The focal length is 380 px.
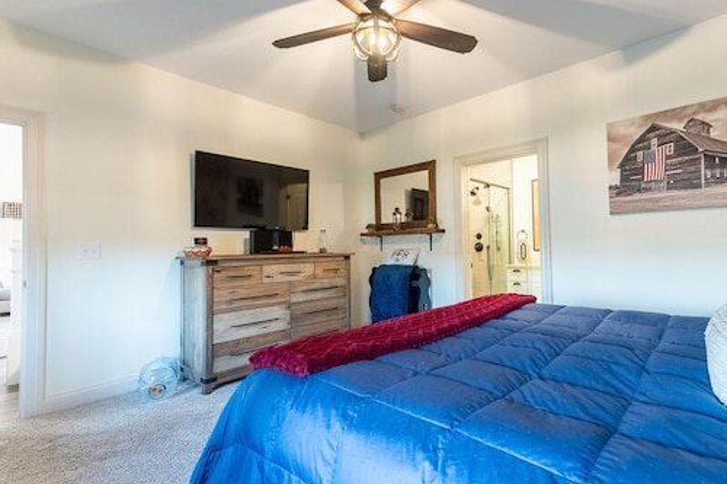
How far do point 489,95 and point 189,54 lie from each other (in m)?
2.57

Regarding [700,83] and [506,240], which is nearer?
[700,83]

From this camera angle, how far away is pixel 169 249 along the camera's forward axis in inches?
128

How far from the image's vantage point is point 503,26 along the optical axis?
2480 millimetres

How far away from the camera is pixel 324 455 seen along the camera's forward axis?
0.99 metres

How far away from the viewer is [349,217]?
463cm

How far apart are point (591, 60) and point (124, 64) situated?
364cm

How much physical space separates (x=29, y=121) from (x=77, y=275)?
1.06 meters

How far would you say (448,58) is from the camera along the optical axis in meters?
2.93

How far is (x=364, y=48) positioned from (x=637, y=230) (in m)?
2.33

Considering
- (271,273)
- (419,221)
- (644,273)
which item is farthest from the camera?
(419,221)

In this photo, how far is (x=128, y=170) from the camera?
10.1 ft

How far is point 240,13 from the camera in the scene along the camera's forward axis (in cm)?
242

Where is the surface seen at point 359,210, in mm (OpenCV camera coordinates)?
(-25, -400, 4698)

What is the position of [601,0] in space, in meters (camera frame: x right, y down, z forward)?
(1.45, -1.47, 2.19)

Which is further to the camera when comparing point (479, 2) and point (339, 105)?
point (339, 105)

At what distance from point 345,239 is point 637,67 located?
3.22 meters

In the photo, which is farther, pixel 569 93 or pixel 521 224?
pixel 521 224

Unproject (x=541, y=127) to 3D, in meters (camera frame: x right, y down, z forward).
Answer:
(1.56, -1.00, 3.17)

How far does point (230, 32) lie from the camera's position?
264 cm

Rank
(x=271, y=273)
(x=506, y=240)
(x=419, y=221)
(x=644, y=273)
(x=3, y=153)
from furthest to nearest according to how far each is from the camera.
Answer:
(x=3, y=153) → (x=506, y=240) → (x=419, y=221) → (x=271, y=273) → (x=644, y=273)

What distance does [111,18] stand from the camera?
8.28ft

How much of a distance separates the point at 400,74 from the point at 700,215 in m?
2.47
